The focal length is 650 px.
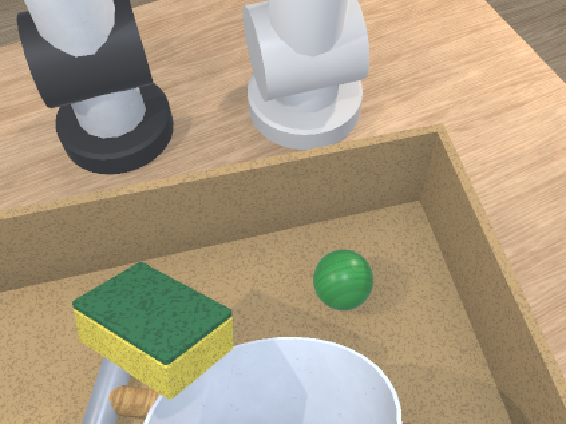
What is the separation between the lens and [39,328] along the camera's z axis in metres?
0.63

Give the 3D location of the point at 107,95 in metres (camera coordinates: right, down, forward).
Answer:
(-0.173, -0.116, 0.657)

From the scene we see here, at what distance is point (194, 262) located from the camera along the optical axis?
662 millimetres

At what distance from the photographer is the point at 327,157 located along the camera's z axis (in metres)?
0.59

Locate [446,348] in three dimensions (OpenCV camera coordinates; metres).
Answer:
(0.152, 0.126, 0.605)

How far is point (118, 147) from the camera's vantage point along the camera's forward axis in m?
0.70

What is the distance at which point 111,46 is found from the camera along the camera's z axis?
60.8 centimetres

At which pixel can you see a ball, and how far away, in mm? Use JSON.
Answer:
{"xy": [343, 280], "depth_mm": 587}

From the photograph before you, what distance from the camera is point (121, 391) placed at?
57.3cm

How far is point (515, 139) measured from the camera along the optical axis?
73.4cm

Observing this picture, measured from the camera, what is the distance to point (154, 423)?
0.46 meters
